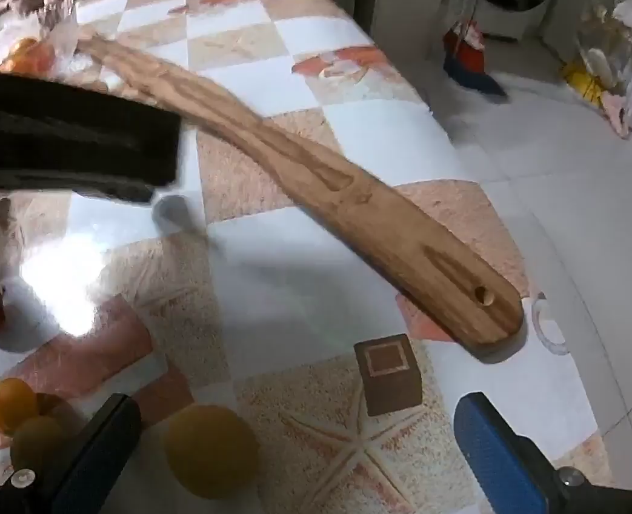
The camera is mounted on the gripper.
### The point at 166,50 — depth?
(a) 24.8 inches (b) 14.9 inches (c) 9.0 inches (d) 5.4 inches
(c)

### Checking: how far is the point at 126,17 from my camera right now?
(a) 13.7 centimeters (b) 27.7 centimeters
(b)

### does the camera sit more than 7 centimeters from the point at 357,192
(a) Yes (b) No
(a)

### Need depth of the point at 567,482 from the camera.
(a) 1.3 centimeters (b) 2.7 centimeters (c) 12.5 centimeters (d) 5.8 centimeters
(d)

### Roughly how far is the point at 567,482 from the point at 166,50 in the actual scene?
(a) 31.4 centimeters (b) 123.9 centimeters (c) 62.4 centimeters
(a)

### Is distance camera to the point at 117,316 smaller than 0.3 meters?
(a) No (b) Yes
(b)

